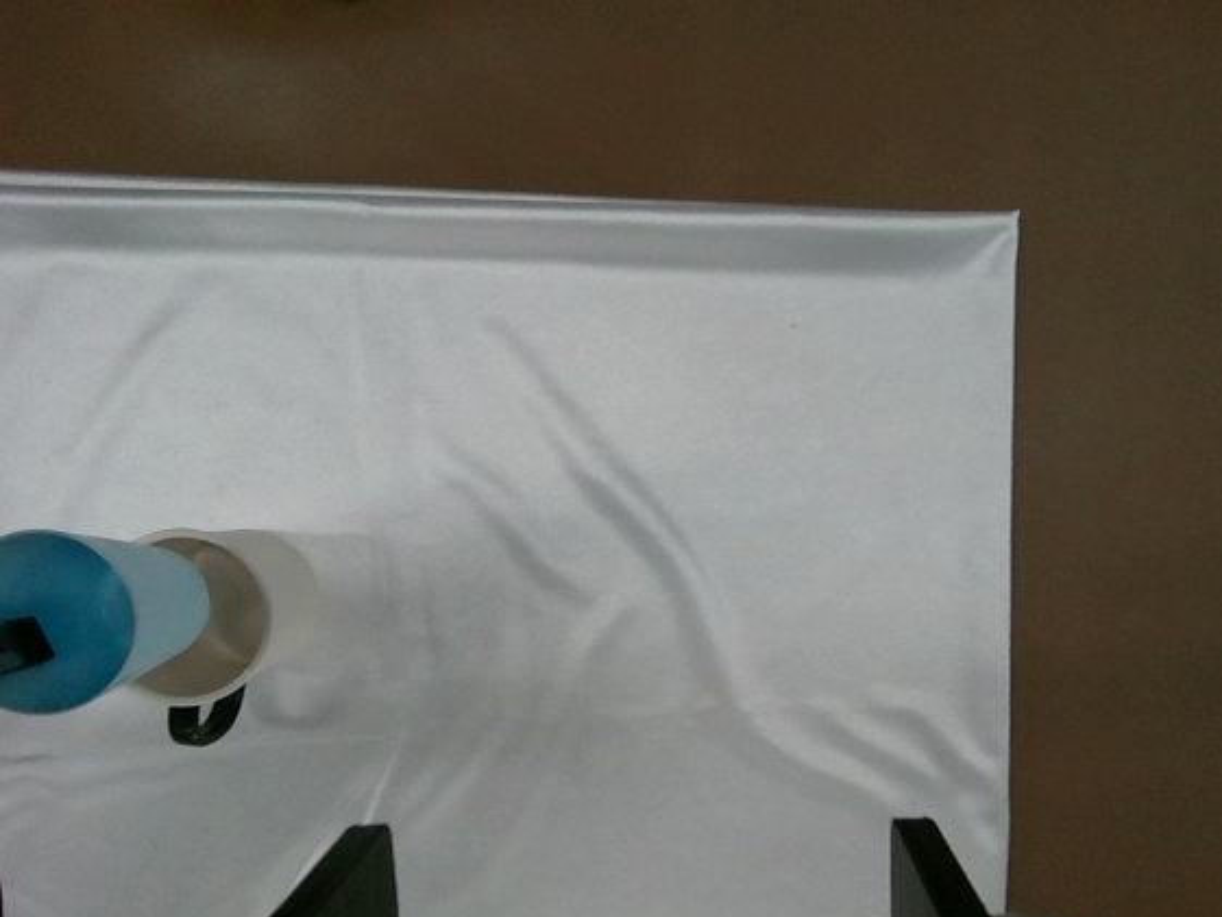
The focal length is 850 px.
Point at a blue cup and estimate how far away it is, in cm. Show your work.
Pixel: (99, 610)
Edge pixels: (104, 541), (104, 691)
Span in pixels = 691 − 541 = 150 px
True span ≈ 5.6 cm
Depth = focal length × true span / span in pixels = 850 × 5.6 / 150 = 31.7 cm
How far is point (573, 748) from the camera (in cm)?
55.2
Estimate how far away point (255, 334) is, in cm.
52.7
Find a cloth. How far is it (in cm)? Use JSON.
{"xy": [641, 480], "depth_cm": 54.8}
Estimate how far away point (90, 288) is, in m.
0.52
